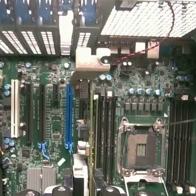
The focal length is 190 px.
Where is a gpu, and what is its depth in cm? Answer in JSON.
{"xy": [81, 180], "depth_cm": 13.0}
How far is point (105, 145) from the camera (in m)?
0.296
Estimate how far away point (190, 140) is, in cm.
29.9
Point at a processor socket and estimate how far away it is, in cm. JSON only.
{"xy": [142, 149], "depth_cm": 30.1}
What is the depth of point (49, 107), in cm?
29.4
